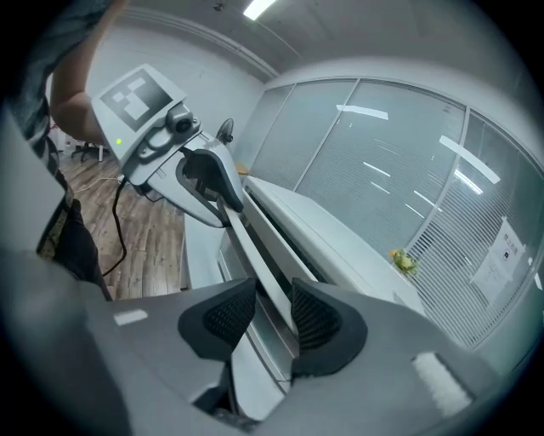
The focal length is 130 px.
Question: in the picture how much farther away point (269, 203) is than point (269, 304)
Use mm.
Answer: It's 103mm farther away.

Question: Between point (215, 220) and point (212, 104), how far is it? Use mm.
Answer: Roughly 3238mm in a straight line.

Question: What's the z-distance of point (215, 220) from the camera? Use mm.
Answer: The depth is 139mm.

